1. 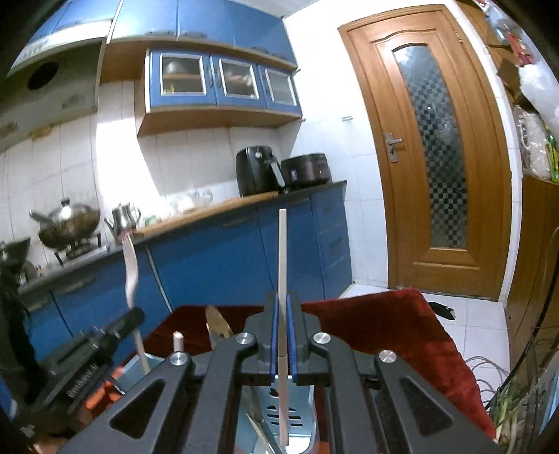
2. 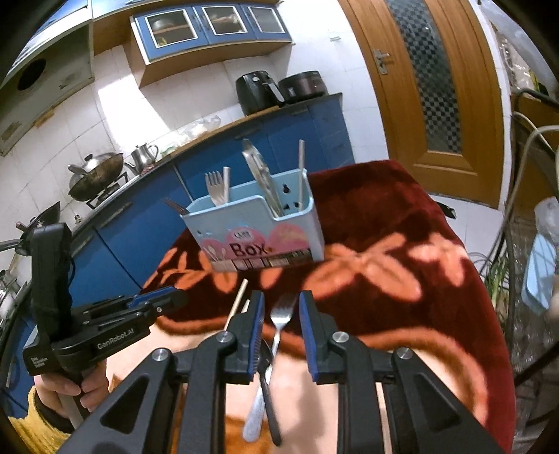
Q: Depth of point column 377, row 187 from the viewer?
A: roughly 36.9 cm
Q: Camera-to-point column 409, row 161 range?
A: roughly 121.1 cm
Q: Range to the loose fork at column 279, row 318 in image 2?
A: roughly 22.1 cm
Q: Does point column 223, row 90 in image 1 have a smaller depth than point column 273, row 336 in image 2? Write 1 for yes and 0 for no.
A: 0
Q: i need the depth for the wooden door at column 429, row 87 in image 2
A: roughly 77.1 cm
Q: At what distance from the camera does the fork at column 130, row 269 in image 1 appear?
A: roughly 16.4 cm
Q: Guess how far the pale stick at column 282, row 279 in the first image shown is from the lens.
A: roughly 12.1 cm
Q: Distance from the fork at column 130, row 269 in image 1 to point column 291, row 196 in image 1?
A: roughly 90.4 cm
